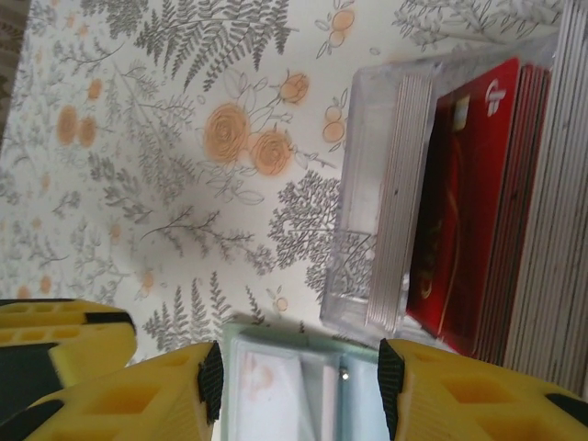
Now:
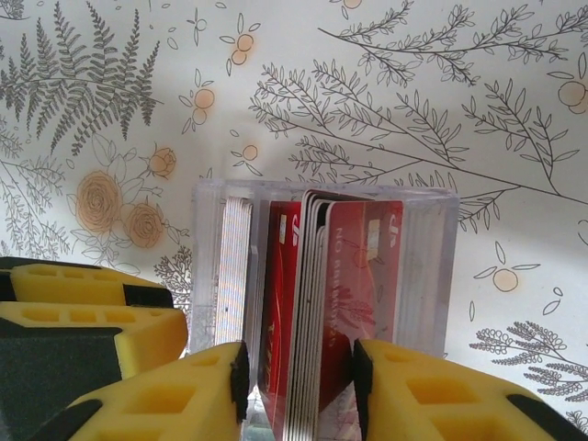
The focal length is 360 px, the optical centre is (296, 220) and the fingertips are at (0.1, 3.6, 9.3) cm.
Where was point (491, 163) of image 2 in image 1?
out of view
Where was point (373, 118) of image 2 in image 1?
[547, 15]
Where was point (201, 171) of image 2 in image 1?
[335, 93]
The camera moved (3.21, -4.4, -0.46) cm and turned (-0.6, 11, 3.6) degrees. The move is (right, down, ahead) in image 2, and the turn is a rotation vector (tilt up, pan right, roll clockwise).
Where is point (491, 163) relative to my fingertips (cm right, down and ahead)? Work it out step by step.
Same point in image 1: out of view, so can't triangulate
Depth: about 14.8 cm
Right of the camera = (x - centre x) * depth / focal length = (491 - 296) * 14.8 / 360 = 8.0 cm
Down from the camera = (y - centre y) * depth / focal length = (163 - 220) * 14.8 / 360 = -2.3 cm
Offset = (right, down, depth) - fingertips = (8.0, -2.3, 14.8) - (0.1, 3.6, 9.3) = (7.9, -5.9, 5.5) cm
If I closed now, would that point be between the fingertips? no
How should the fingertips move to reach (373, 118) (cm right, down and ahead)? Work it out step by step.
Same point in image 1: (547, 15)
Lens distortion: small
Corrected for the turn = (547, 15) rotated by (0.6, -11, -3.6) degrees = (445, 19)
Parallax in y = 19 - 118 = -99 px
Pixels from centre = 19 - 220 = -201 px
Depth = (focal length * move down - pixels from centre * move ahead) / parallax = (360 * (-4.4) - (-201) * (-0.46)) / (-99) = (-1584 - 92.46) / (-99) = -1676.46 / (-99) = 16.9 cm
Right of the camera = (x - centre x) * depth / focal length = (373 - 296) * 16.9 / 360 = 3.6 cm
Down from the camera = (y - centre y) * depth / focal length = (118 - 220) * 16.9 / 360 = -4.8 cm
Offset = (right, down, depth) - fingertips = (3.6, -4.8, 16.9) - (0.1, 3.6, 9.3) = (3.5, -8.4, 7.6) cm
If I closed now, would that point be between the fingertips? no
